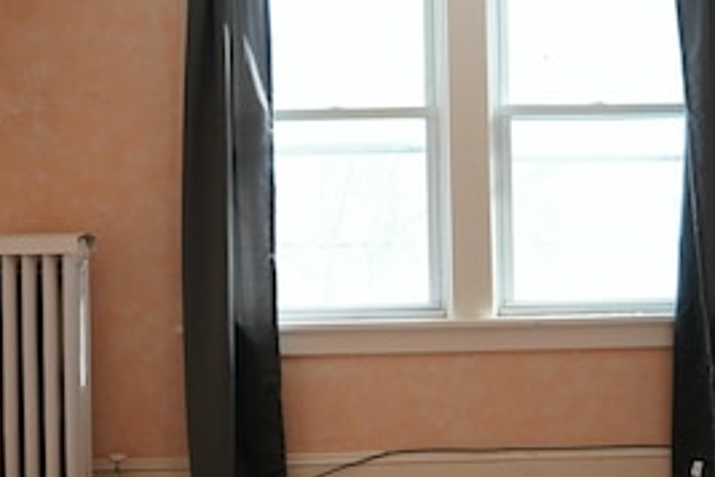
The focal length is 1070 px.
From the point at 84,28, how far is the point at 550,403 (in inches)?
83.0

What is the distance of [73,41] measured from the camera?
3.78 m

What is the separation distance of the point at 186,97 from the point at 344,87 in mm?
578

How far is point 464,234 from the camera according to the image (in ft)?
12.3

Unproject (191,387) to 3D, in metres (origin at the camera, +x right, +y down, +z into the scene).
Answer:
(-0.56, 0.50, 3.62)

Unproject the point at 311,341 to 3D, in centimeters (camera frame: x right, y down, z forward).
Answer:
(-16, 36, 376)

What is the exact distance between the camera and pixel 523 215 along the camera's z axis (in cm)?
385

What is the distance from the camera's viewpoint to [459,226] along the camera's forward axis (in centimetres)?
377

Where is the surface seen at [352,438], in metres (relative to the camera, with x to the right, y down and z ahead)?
(-0.02, 0.71, 3.76)

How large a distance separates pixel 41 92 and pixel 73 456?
1269 mm

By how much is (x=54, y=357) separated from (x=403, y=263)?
4.06 feet

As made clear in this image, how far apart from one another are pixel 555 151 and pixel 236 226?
1.18 m

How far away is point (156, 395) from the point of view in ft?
12.3

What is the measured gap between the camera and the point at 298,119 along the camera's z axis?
3.84 metres

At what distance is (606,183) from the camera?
12.6 ft

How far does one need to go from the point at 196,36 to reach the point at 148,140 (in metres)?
0.41

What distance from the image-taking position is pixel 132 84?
3773mm

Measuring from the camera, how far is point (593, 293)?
12.6 ft
